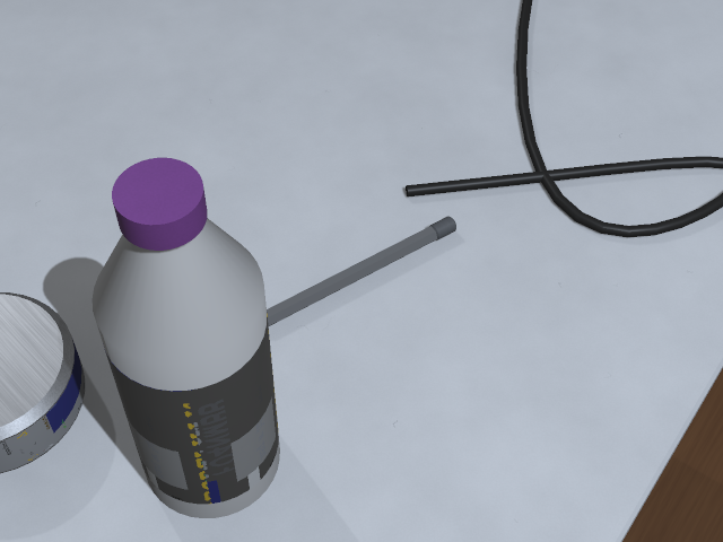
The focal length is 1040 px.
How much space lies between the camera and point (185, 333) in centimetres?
36.2

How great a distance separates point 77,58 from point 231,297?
35.0 centimetres

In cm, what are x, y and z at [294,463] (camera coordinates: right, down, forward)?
(-3.1, 9.0, 48.5)

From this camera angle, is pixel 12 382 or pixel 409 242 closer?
pixel 12 382

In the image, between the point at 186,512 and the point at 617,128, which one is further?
the point at 617,128

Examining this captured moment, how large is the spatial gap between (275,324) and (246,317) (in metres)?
0.159

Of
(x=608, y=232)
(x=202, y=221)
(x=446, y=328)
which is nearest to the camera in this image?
(x=202, y=221)

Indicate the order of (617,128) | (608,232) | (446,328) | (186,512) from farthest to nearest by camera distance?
(617,128) > (608,232) > (446,328) > (186,512)

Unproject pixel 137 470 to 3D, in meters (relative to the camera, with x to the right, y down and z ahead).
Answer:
(-0.104, 0.093, 0.482)

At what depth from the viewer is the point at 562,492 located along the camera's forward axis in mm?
478

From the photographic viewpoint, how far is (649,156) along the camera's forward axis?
2.008 feet

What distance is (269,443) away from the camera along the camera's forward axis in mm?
452

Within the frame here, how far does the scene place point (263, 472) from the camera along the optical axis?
0.462m

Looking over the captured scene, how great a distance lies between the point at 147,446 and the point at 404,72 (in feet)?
1.055

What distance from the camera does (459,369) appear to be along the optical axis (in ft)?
1.701

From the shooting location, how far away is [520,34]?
0.670 meters

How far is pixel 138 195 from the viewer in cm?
34.0

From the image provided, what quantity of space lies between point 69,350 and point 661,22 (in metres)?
0.442

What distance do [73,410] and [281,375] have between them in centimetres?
10.0

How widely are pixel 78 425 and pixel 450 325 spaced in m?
0.191

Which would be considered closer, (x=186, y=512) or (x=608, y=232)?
(x=186, y=512)

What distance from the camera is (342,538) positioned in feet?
1.519

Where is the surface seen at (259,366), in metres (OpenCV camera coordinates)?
(-0.040, 0.037, 0.402)
